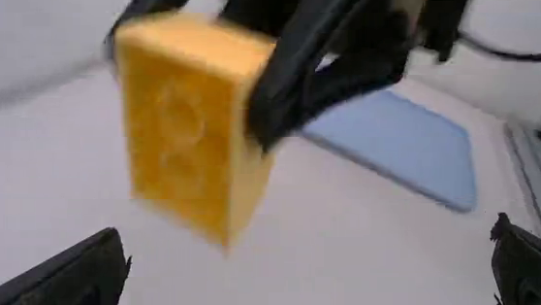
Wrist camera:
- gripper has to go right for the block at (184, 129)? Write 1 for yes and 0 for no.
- 0
